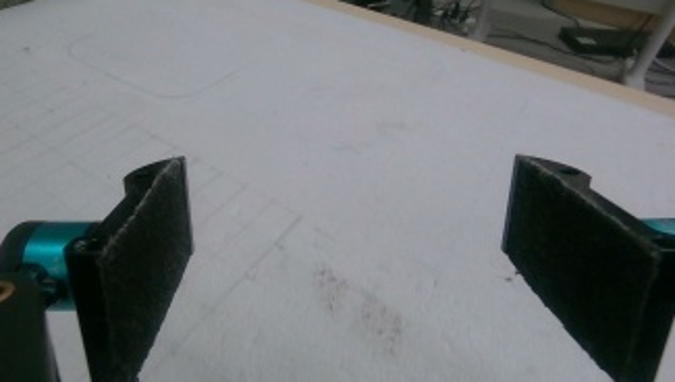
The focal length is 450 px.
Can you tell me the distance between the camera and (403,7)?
5.564 ft

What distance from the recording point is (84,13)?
0.408 meters

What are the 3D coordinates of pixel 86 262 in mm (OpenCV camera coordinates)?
(-36, 10, 63)

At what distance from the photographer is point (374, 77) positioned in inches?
14.38

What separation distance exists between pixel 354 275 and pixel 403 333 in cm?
3.6

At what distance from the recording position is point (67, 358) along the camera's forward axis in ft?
0.575

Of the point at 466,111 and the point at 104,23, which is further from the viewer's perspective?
the point at 104,23

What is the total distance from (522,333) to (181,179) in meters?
0.171

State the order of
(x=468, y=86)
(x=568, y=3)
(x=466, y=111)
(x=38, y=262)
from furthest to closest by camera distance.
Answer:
1. (x=568, y=3)
2. (x=468, y=86)
3. (x=466, y=111)
4. (x=38, y=262)

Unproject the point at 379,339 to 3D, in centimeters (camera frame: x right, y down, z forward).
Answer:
(1.7, 6.4, 20.0)

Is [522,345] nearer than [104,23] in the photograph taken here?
Yes

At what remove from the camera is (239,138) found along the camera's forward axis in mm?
290

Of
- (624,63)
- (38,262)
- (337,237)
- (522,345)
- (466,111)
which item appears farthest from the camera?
(624,63)

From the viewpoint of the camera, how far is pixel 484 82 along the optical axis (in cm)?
37.8

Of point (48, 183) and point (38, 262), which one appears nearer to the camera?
point (38, 262)

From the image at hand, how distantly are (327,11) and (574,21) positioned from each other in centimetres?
218.4

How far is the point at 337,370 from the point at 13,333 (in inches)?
5.90

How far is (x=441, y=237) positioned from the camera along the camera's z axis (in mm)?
246

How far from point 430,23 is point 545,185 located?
7.065 ft

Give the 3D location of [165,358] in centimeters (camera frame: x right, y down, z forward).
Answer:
(-7.1, 6.8, 18.2)

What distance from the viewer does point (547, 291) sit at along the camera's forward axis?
93 millimetres

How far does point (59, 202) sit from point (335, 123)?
0.178m

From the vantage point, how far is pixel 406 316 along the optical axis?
0.209m
